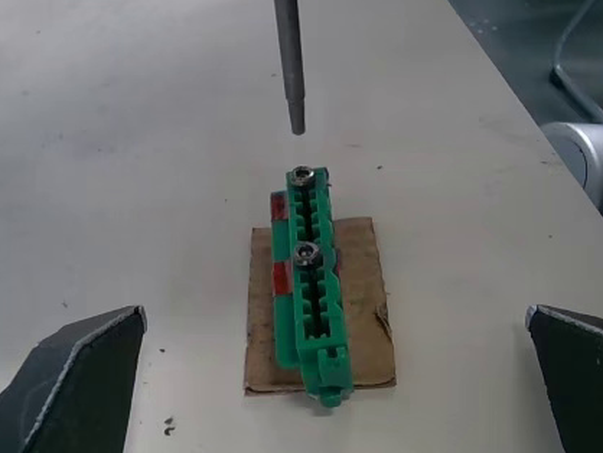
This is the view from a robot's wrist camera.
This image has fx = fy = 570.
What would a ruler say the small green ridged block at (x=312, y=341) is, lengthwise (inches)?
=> close to 1.9 inches
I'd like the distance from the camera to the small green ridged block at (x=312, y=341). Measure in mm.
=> Depth: 99 millimetres.
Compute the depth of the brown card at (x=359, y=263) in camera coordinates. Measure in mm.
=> It's 123 millimetres away.
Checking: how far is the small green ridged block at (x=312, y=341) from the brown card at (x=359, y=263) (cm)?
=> Approximately 3.0 centimetres.
